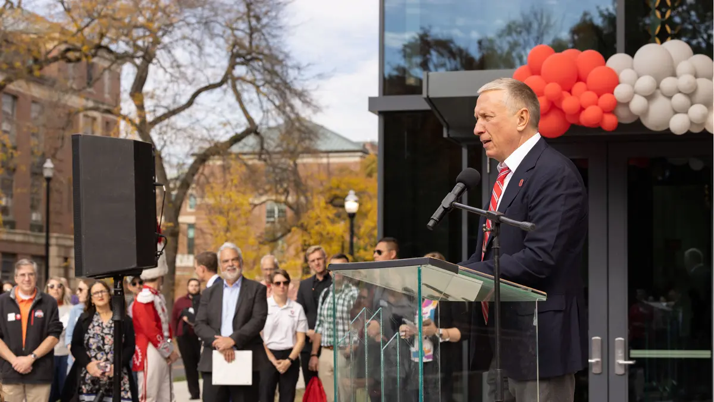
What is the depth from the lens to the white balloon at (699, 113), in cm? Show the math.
Edge pixels: (687, 112), (708, 112)
Actual span parallel to the image plane ~ 16.7 cm
Span in the image = 708 - 687 = 21 px
Focal length ~ 970 px
Distance = focal length * actual span / span in the image = 970 * 16.7 / 21 = 771.4 cm
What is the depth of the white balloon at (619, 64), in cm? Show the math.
Edge pixels: (605, 64), (632, 64)
Actual span parallel to the image plane ~ 22.4 cm
Span in the image = 632 - 605 = 27 px
Distance = focal length * actual span / span in the image = 970 * 22.4 / 27 = 804.7 cm
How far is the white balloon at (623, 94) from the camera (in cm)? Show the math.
Edge pixels: (613, 93), (634, 93)
Actual span parallel to the image plane ~ 16.9 cm
Span in the image = 634 - 613 = 21 px
Distance = focal length * actual span / span in the image = 970 * 16.9 / 21 = 780.6 cm
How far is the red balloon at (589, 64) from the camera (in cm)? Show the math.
Edge pixels: (578, 77), (603, 56)
Actual span parallel to the image plane ~ 26.4 cm
Span in the image = sqrt((603 - 578)**2 + (77 - 56)**2) = 33 px
Distance = focal length * actual span / span in the image = 970 * 26.4 / 33 = 776.0 cm
